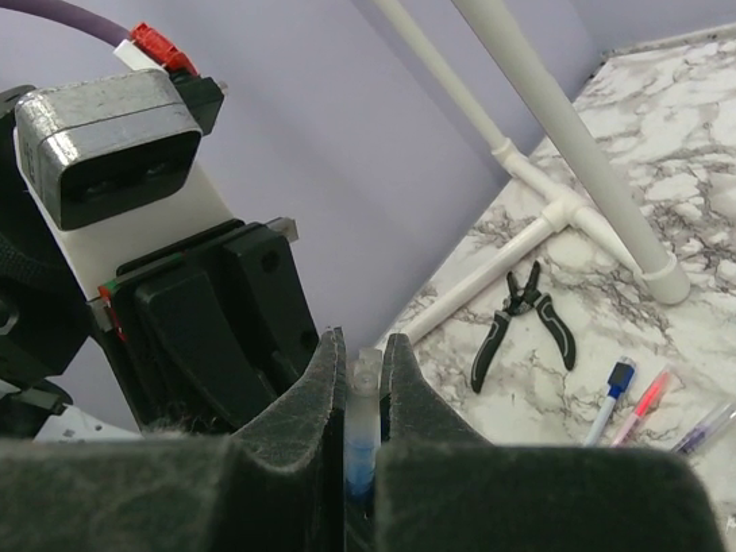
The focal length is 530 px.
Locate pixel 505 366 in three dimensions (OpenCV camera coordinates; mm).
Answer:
(148, 97, 561)

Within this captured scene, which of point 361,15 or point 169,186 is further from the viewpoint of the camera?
point 361,15

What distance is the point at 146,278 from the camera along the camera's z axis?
170mm

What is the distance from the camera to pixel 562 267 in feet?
1.954

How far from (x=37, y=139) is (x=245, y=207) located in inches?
22.16

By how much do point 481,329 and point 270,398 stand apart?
0.471 m

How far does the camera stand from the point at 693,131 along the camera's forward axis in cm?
58.7

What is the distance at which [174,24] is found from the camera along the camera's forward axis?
61.2 cm

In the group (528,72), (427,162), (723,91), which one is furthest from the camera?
(427,162)

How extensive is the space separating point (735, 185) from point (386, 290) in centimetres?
46.5

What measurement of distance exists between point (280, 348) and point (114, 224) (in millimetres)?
68

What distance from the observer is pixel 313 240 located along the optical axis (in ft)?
2.427

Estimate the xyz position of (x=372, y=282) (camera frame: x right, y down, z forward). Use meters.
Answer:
(0.007, 0.010, 0.790)

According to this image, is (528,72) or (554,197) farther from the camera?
(554,197)

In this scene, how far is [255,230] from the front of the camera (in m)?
0.195

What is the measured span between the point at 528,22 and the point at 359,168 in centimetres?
36.8

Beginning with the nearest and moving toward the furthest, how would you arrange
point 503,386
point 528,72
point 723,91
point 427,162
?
point 528,72, point 503,386, point 723,91, point 427,162

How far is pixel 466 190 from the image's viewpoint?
820mm

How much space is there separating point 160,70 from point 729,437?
425 mm

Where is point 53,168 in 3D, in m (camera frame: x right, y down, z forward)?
(-0.079, -0.027, 0.136)

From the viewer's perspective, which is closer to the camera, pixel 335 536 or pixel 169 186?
pixel 335 536

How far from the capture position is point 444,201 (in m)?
0.810

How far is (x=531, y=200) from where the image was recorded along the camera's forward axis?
2.351ft
